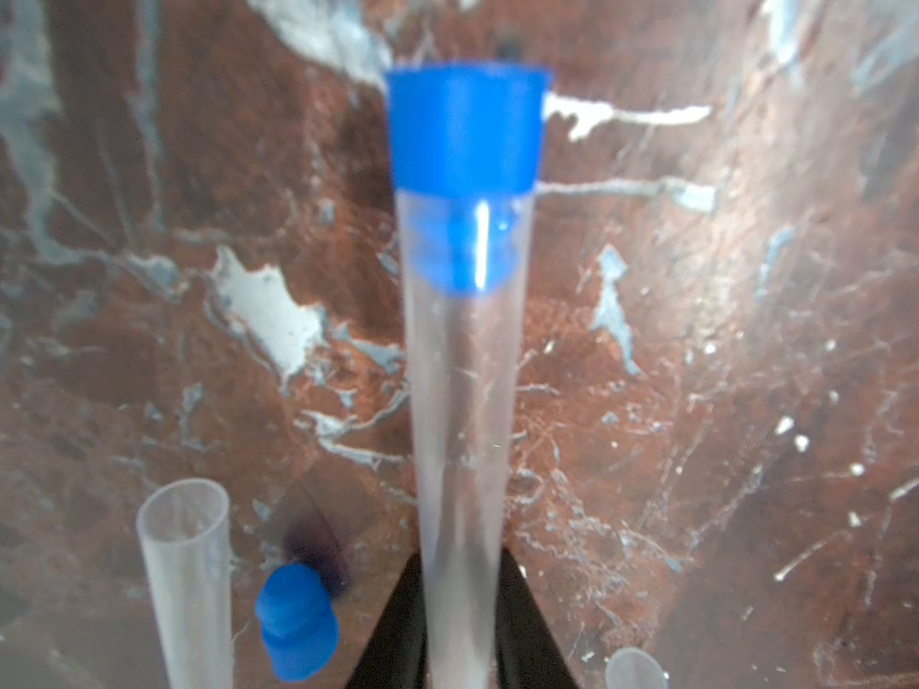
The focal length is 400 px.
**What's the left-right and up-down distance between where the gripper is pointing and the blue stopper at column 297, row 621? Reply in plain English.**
Move the gripper 1.5 in to the left and 0.1 in down.

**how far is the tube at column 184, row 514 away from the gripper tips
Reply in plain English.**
Roughly 2.5 in.

